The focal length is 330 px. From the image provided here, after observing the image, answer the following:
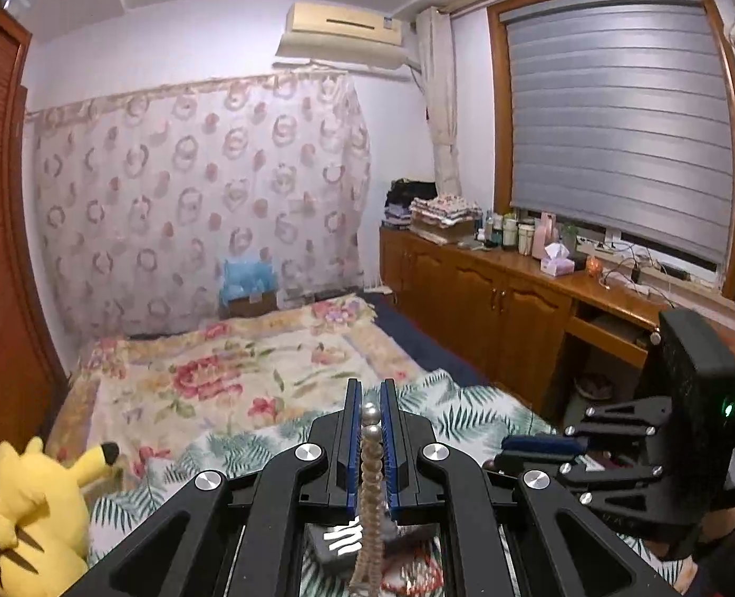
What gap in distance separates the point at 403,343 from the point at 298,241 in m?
1.19

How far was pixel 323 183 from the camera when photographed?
2.06 m

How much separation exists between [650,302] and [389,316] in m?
1.22

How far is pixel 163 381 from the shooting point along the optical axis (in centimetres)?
98.6

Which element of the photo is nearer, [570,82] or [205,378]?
[205,378]

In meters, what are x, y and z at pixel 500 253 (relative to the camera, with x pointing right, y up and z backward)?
(0.722, 0.249, -1.650)

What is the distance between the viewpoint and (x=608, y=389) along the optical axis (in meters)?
1.23

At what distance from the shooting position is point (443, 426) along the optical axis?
1.493ft

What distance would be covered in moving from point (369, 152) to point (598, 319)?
1.80 meters

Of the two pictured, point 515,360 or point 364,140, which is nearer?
point 515,360

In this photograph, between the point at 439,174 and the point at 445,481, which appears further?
the point at 439,174

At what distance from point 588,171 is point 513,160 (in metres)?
0.53

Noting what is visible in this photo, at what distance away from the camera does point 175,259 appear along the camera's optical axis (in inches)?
69.67

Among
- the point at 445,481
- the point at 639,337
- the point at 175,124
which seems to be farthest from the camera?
the point at 175,124

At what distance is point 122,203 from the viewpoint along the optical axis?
1482 mm

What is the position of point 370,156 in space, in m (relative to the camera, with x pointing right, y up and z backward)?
(0.019, 1.012, -2.156)

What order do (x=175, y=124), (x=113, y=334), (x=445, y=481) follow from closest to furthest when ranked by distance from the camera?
(x=445, y=481) < (x=175, y=124) < (x=113, y=334)

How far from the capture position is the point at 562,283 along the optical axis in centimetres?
118.8

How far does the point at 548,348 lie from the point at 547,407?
0.35 meters

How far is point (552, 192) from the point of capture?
1560mm

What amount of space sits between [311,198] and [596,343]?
1.83 metres

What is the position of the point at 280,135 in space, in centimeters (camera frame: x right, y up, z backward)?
(-55.5, 104.6, -183.8)

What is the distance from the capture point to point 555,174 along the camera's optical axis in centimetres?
151.5
